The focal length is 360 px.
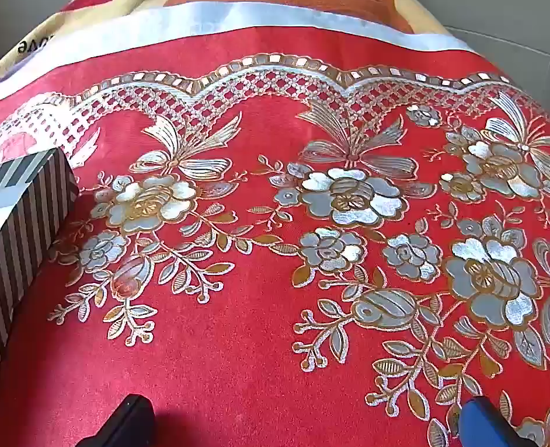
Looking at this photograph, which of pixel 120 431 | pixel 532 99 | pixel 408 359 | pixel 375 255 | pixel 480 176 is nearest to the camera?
pixel 120 431

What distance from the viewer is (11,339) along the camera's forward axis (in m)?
0.13

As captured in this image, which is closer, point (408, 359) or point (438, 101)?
point (408, 359)

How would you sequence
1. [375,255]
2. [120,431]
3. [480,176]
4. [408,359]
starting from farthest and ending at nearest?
1. [480,176]
2. [375,255]
3. [408,359]
4. [120,431]

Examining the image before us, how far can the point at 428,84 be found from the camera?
8.45 inches

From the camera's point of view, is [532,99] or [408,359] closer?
[408,359]

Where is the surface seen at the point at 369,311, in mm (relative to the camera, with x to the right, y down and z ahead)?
(34, 31, 125)

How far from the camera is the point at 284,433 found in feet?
0.31

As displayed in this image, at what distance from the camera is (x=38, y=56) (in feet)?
0.94

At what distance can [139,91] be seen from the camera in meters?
0.23

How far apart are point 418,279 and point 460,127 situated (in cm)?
11.9

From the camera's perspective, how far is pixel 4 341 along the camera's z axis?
122mm

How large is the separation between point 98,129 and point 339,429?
0.751 feet

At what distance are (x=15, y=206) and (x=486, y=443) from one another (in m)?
0.20

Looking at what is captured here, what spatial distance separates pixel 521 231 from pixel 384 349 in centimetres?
9.7

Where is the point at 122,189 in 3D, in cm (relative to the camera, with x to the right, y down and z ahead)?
(-8.6, -2.2, 19.2)

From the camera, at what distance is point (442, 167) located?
0.584 ft

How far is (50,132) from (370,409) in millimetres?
271

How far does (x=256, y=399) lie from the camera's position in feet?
0.34

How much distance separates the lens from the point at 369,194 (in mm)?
169

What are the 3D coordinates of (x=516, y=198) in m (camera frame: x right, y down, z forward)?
(0.125, -0.019, 0.160)

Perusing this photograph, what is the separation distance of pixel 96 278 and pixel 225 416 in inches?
3.51

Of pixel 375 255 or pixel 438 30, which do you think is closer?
pixel 375 255
